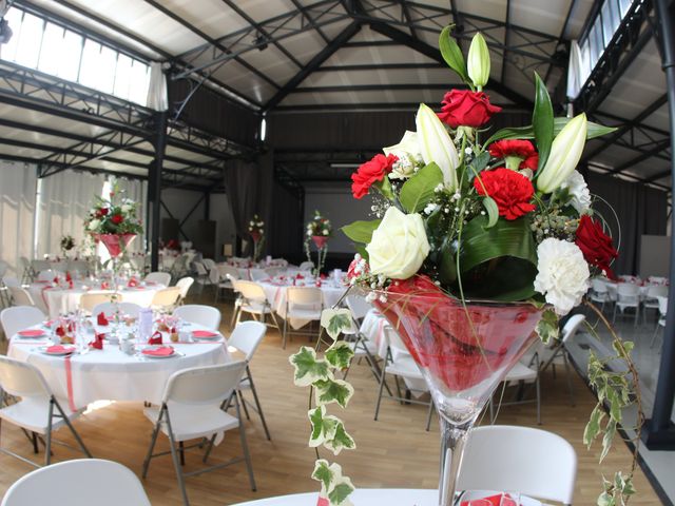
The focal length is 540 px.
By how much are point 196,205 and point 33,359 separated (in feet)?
54.2

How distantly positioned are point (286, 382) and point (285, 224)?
1223cm

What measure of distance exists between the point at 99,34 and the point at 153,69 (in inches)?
50.0

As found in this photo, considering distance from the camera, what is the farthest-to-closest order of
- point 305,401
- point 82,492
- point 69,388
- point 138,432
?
point 305,401, point 138,432, point 69,388, point 82,492

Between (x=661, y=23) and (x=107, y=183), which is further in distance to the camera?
(x=107, y=183)

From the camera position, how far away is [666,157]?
36.6 feet

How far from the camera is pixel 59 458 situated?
350 centimetres

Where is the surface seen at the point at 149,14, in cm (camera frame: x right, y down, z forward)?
(-294, -373, 838)

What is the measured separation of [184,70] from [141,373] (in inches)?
337

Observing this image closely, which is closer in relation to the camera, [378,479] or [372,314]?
[378,479]

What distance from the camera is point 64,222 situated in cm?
1305

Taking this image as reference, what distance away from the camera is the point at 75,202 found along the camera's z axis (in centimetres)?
1330

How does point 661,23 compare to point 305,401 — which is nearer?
point 661,23

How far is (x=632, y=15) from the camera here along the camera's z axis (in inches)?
212

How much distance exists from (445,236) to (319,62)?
11984 mm

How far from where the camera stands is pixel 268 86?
1300 cm

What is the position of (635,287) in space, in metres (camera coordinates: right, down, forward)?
(5.14, 0.59, 9.26)

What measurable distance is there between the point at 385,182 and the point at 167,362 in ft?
9.17

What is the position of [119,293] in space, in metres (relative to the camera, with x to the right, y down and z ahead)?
(-2.54, 0.47, 6.27)

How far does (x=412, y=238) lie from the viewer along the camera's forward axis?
78 centimetres

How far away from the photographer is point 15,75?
24.6 feet

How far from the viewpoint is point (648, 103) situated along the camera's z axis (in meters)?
8.46

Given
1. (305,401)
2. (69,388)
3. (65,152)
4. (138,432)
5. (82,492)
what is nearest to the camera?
(82,492)
